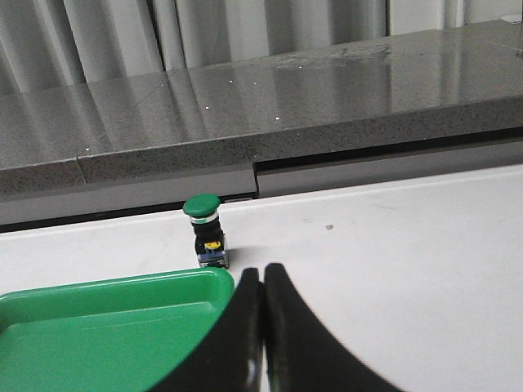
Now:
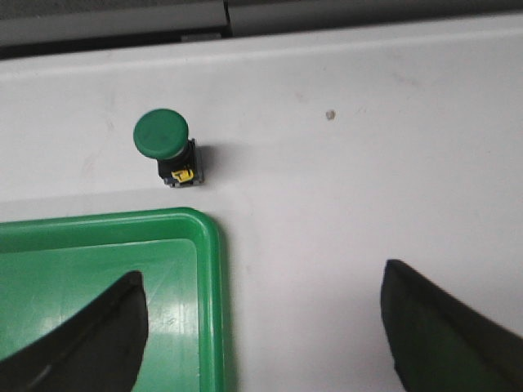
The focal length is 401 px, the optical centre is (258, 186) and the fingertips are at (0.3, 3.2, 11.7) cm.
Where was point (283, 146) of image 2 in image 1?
[292, 245]
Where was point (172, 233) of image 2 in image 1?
[197, 295]
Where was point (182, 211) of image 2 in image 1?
[207, 269]
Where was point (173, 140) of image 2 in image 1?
[209, 205]
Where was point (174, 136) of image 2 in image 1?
[209, 203]
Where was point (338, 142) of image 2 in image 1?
[335, 240]
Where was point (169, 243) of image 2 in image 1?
[193, 306]
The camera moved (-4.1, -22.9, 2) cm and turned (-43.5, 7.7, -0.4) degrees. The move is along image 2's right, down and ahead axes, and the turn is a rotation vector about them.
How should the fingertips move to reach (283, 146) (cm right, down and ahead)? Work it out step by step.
In image 1: (292, 245)
Lens distortion: small
Corrected for the turn = (292, 245) rotated by (43.5, -7.7, 0.4) degrees = (237, -96)
Disparity in y = -96 - 146 = -242 px
Pixels from centre = -96 - 186 = -282 px
Depth = (focal length * move down - pixels from centre * move ahead) / disparity = (401 * (-22.9) - (-282) * 2) / (-242) = (-9182.9 - (-564)) / (-242) = -8618.9 / (-242) = 35.6 cm
Right of the camera = (x - centre x) * depth / focal length = (283 - 258) * 35.6 / 401 = 2.2 cm
Down from the camera = (y - centre y) * depth / focal length = (146 - 186) * 35.6 / 401 = -3.6 cm
From the fingertips = (right, down, depth) - fingertips = (2.2, -3.6, 35.6) - (0.3, 3.2, 11.7) = (1.9, -6.8, 23.9) cm
Is that point where the fingertips would close? no
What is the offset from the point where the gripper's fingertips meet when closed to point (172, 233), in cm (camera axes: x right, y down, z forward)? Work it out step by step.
In image 1: (197, 295)
Lens distortion: small
Corrected for the turn = (197, 295) rotated by (43.5, -7.7, 0.4) degrees = (129, -33)
Disparity in y = -33 - 233 = -266 px
Pixels from centre = -33 - 186 = -219 px
Depth = (focal length * move down - pixels from centre * move ahead) / disparity = (401 * (-22.9) - (-219) * 2) / (-266) = (-9182.9 - (-438)) / (-266) = -8744.9 / (-266) = 32.9 cm
Right of the camera = (x - centre x) * depth / focal length = (172 - 258) * 32.9 / 401 = -7.1 cm
Down from the camera = (y - centre y) * depth / focal length = (233 - 186) * 32.9 / 401 = 3.9 cm
From the fingertips = (right, down, depth) - fingertips = (-7.1, 3.9, 32.9) - (0.3, 3.2, 11.7) = (-7.4, 0.7, 21.2) cm
Is that point where the fingertips would close? no
